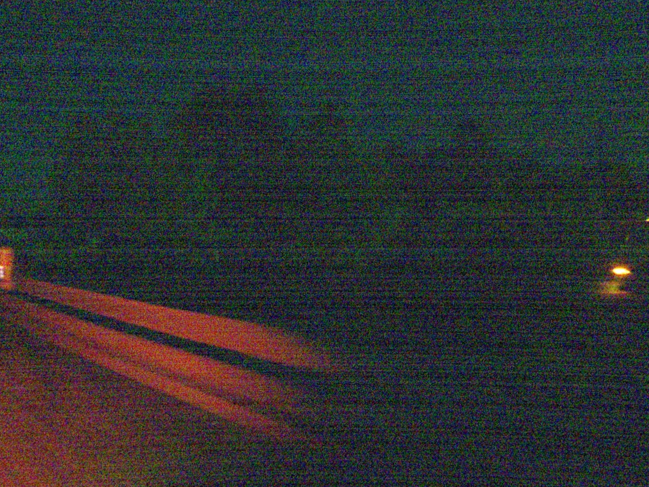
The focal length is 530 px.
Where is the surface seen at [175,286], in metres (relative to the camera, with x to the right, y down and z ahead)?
(-5.29, 1.49, 19.10)

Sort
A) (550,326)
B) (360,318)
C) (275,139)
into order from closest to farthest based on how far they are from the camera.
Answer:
(550,326), (360,318), (275,139)

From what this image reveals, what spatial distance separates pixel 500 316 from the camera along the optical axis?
13.8m

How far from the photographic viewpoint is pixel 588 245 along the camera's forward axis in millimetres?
14103

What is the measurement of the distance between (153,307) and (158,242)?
2.26m

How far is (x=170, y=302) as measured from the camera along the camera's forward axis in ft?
59.9

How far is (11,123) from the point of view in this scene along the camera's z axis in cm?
708

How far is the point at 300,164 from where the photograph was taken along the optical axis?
26176mm

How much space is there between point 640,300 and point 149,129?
79.2 ft

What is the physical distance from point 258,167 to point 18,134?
21.0m

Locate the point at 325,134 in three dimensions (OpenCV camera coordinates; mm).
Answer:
(60, -5833, 29123)

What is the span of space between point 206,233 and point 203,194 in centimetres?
202

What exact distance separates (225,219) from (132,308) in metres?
12.2

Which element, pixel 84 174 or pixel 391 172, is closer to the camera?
pixel 84 174

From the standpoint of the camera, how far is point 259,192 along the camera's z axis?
2906 cm

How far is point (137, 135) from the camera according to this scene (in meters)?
16.9

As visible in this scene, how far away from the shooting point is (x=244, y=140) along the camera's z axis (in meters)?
29.9

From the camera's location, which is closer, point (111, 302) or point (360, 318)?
point (111, 302)

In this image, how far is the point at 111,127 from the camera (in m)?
19.1

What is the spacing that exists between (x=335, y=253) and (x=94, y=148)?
47.1 feet

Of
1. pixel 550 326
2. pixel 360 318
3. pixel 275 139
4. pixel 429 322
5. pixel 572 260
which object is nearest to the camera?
pixel 572 260

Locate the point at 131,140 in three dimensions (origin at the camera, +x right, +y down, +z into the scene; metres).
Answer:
(-6.15, -3.20, 17.06)

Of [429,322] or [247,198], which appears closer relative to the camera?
[429,322]
